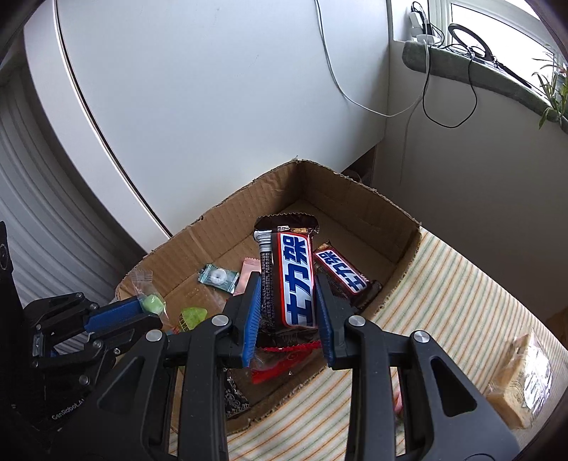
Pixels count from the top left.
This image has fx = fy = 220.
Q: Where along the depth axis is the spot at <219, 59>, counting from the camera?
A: About 19.2 cm.
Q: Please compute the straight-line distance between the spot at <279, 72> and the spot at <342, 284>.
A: About 28.4 cm.
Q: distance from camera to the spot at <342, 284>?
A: About 18.3 cm.
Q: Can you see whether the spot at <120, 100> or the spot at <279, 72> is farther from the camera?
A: The spot at <279, 72>.
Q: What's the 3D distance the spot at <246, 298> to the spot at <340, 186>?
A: About 16.8 cm.
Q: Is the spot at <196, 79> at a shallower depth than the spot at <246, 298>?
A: No.
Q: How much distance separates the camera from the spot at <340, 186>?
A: About 22.5 cm.
